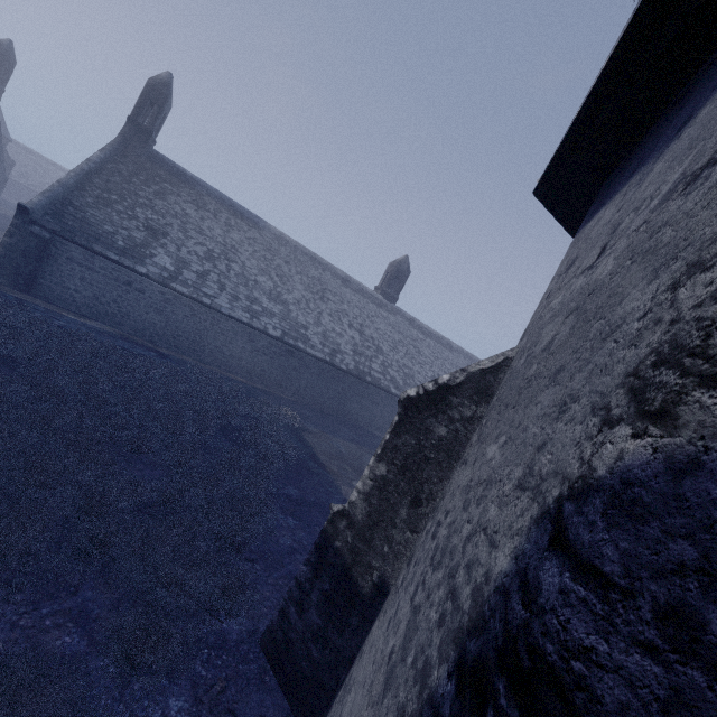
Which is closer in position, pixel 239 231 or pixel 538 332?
pixel 538 332

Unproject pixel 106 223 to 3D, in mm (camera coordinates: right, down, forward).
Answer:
(-11576, -6213, 16500)

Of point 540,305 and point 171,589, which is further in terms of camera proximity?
point 171,589

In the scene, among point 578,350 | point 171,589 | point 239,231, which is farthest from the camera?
point 239,231

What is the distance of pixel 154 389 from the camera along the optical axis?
11.5 m

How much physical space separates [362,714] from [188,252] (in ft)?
65.9

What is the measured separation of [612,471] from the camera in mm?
1200

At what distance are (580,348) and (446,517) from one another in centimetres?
194

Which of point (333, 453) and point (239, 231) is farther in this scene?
point (239, 231)

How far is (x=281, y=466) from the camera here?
10.6 meters

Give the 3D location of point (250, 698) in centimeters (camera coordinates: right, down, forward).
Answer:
(-130, 408, 430)

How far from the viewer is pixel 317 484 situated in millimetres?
11219

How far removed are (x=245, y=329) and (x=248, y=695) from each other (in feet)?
54.1

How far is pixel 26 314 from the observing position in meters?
12.4

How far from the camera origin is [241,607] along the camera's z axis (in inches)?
199

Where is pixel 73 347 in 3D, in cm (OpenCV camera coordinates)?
(-867, -32, 1091)

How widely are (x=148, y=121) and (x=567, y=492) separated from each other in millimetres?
26052

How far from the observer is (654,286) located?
159 centimetres

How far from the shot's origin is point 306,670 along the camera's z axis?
4445 millimetres

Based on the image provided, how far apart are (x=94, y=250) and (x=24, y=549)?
1505 cm

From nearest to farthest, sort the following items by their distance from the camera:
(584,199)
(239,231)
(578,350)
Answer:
1. (578,350)
2. (584,199)
3. (239,231)

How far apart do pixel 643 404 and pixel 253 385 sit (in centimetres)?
1932

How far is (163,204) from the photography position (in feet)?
63.0
